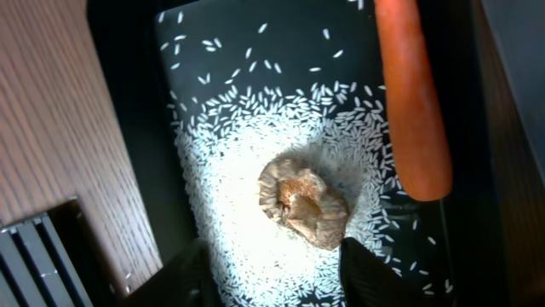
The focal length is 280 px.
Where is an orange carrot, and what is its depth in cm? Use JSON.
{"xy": [417, 129], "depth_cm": 15.3}
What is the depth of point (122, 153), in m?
0.195
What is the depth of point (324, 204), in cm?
16.7
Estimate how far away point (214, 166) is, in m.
0.187
